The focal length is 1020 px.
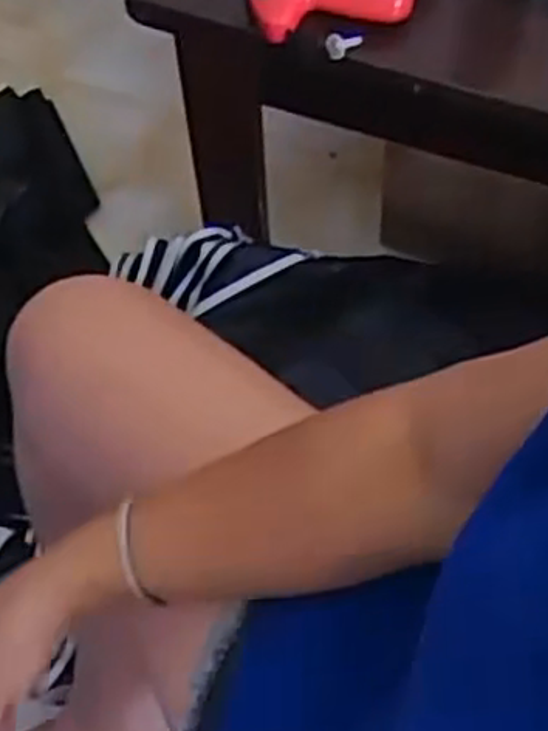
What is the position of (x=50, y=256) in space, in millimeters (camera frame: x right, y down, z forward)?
(-249, -122, 1148)

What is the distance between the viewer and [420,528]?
18.37 inches

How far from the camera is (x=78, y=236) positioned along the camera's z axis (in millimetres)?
1220

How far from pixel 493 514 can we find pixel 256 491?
177 millimetres

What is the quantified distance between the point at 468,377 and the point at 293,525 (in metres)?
0.112

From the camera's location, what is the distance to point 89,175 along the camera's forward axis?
127.6 cm

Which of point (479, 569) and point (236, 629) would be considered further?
point (236, 629)

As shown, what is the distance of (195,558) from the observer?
0.512 m

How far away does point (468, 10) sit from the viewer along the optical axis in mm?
737

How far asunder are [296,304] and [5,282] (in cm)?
33.6

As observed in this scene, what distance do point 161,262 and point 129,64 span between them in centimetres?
42.3

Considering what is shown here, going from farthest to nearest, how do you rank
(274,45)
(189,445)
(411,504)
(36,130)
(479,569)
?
(36,130) > (274,45) > (189,445) > (411,504) > (479,569)

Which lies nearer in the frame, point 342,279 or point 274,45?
point 274,45

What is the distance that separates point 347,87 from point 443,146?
0.095m

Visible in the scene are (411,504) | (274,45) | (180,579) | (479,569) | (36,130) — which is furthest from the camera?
(36,130)

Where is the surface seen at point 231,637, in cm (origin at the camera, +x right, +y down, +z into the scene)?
(-2.2, 14.4, 54.8)

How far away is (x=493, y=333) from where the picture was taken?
948mm

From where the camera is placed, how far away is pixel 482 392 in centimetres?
44.7

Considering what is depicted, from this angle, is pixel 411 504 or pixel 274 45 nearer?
pixel 411 504

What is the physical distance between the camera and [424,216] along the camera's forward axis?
1.131m

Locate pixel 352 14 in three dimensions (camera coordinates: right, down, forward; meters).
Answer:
(0.055, -0.248, 0.718)

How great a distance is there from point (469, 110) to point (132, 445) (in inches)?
13.14

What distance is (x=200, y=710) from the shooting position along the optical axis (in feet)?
1.831
